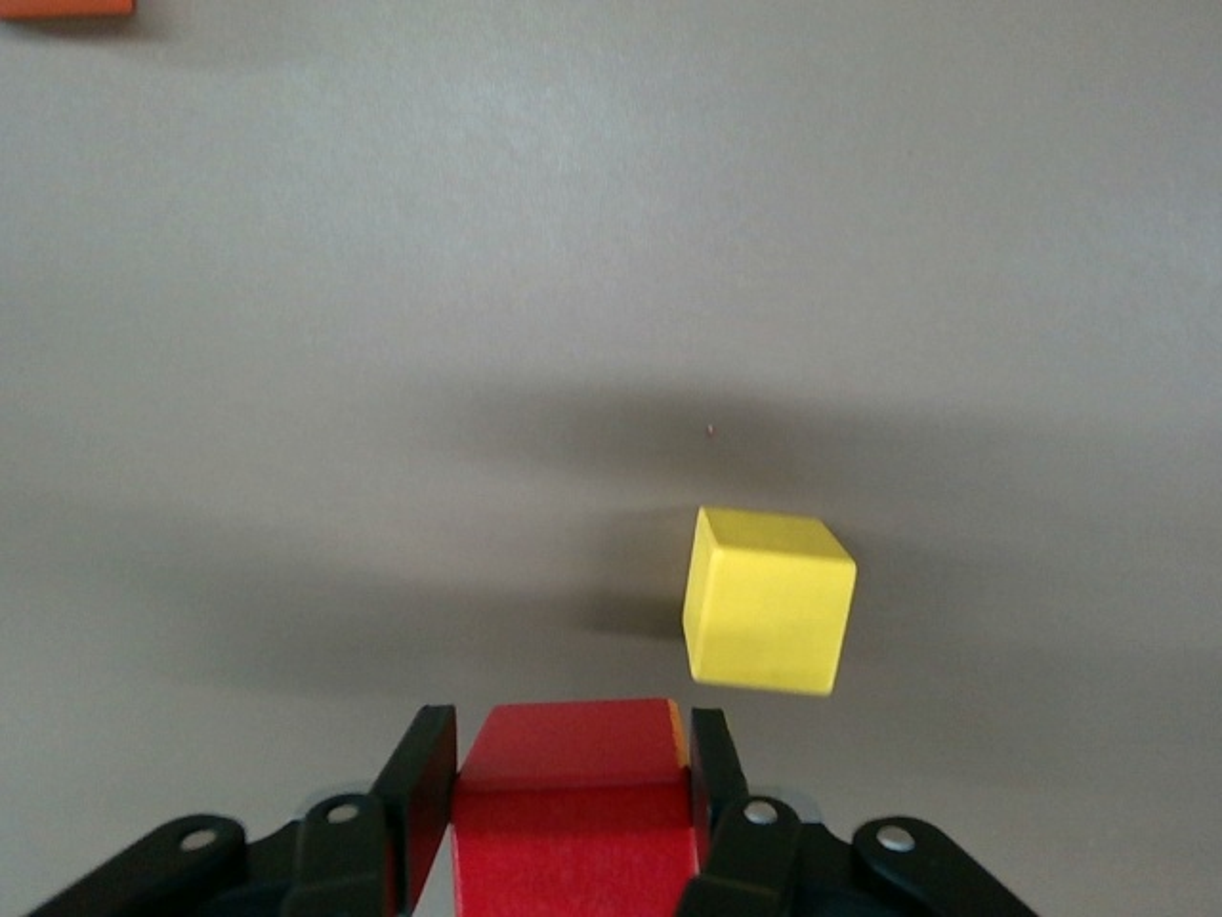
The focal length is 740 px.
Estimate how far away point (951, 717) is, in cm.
31.7
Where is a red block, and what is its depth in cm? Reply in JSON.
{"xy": [575, 803], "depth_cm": 14.1}
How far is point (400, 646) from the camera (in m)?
0.306
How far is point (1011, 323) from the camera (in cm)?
27.5
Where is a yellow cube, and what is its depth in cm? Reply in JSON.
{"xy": [766, 598], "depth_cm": 25.0}
